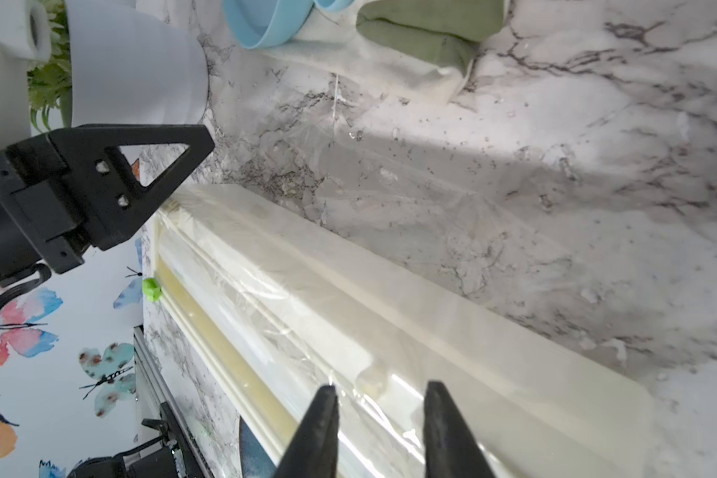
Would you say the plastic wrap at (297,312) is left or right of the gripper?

left

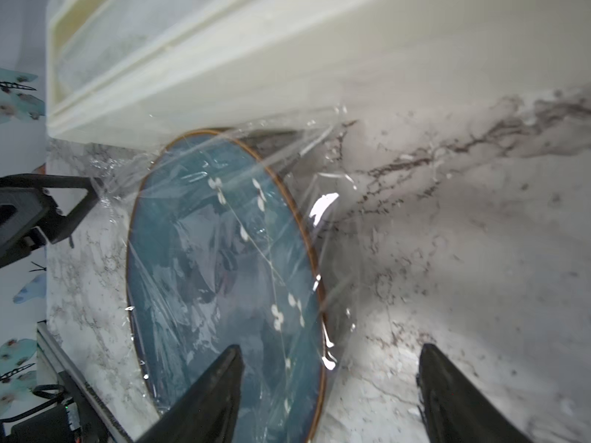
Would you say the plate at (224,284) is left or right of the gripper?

left

